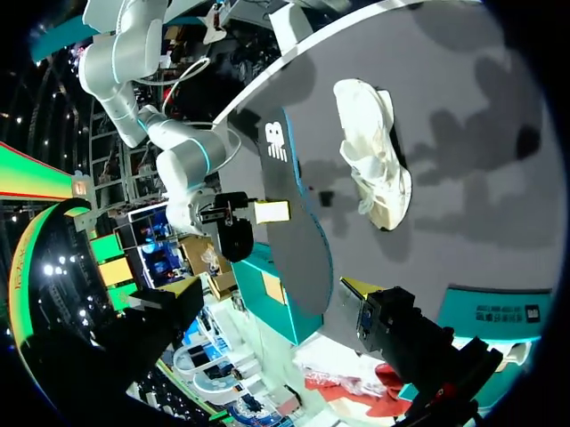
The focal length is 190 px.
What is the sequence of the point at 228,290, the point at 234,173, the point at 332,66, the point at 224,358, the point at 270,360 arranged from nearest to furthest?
the point at 332,66, the point at 234,173, the point at 228,290, the point at 270,360, the point at 224,358

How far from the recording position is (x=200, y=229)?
0.337 m

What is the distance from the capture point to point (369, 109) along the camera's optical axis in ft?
0.808

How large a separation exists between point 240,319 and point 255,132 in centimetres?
471.8

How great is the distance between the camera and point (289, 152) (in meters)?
0.201

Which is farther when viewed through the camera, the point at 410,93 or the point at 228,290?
the point at 228,290

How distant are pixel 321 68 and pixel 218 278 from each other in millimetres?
2892

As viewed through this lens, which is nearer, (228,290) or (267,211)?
(267,211)

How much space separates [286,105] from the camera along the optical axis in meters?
0.495

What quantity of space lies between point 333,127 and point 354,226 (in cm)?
24.4

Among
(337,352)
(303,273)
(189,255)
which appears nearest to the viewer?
(303,273)

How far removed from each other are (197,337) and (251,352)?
82.94 inches

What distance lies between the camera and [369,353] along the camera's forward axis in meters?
0.459

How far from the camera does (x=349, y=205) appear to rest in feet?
1.417

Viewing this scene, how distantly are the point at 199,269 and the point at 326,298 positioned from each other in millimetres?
3170

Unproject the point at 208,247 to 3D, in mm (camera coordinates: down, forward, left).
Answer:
(600, 2954, 1130)

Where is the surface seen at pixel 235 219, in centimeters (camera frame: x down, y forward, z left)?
(1.1, 26.9, 6.0)

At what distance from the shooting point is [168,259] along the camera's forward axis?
508.6cm

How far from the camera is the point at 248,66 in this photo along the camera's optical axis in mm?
1594

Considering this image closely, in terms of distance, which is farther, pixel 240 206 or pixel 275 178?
pixel 240 206

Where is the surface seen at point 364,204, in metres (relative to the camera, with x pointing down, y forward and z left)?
(-0.013, 0.315, -0.158)

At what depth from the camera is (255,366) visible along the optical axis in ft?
13.635

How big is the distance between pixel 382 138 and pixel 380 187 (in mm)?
80
